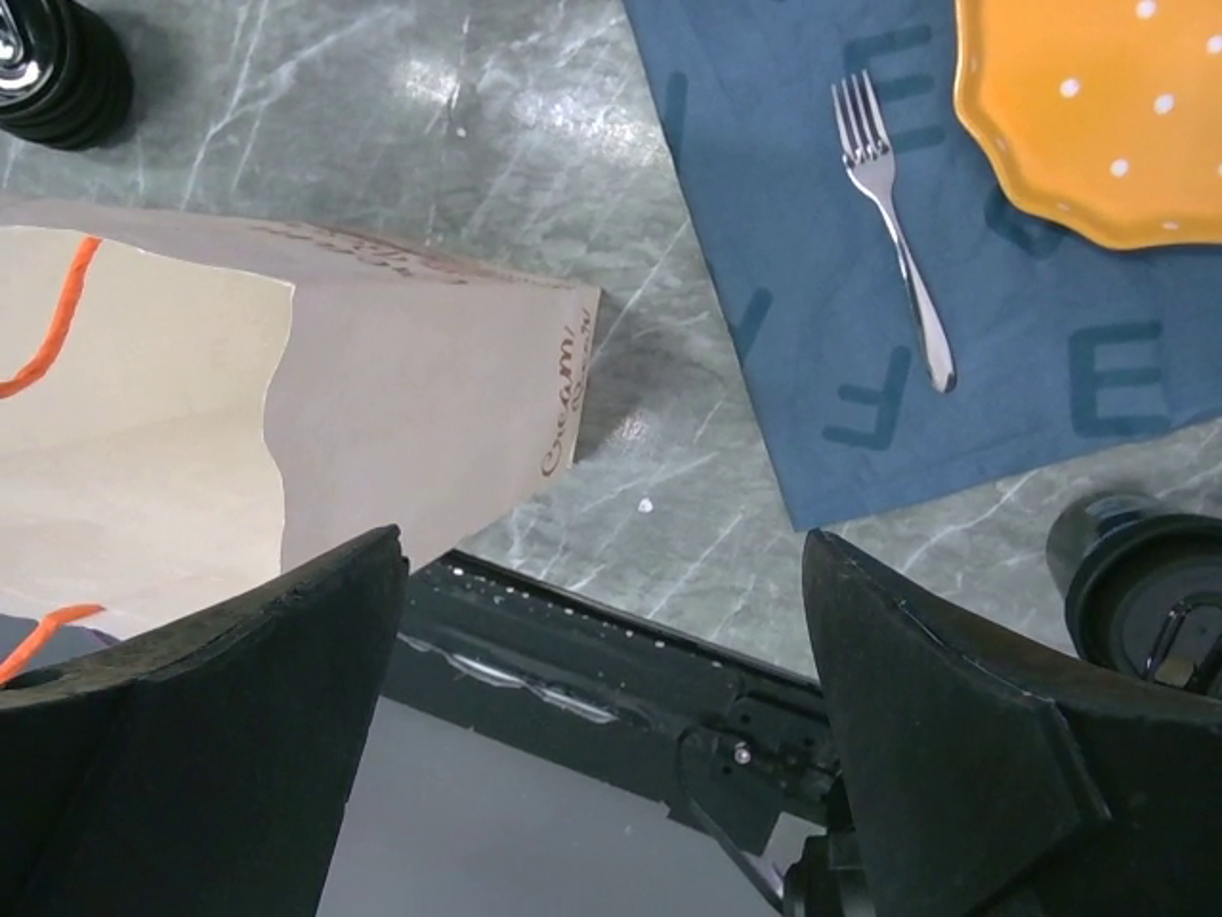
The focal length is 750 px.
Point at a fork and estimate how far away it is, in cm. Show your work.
Pixel: (867, 157)
Edges: (844, 81), (944, 392)
Span in the image = sqrt((944 - 844)**2 + (392 - 81)**2) = 327 px
True span ~ 16.7 cm
Distance from the camera = focal length * true span / span in the image = 750 * 16.7 / 327 = 38.3 cm
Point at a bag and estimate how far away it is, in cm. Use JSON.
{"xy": [346, 434], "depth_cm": 22.2}
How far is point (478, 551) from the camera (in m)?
0.50
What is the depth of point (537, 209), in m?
0.43
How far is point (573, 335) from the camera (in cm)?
39.6
